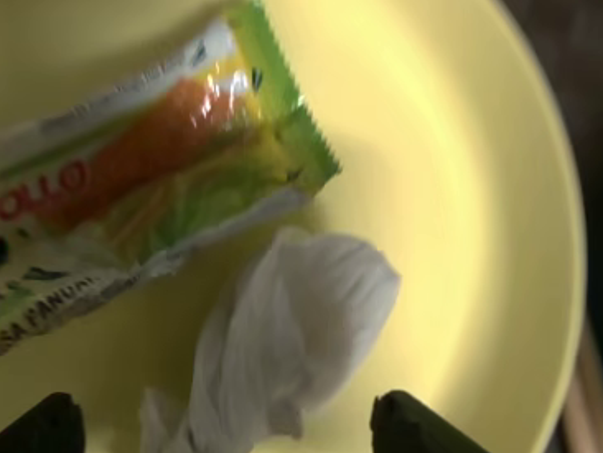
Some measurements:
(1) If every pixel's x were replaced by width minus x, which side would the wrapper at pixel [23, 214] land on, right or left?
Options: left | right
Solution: right
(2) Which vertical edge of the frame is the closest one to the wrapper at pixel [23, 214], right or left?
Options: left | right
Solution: left
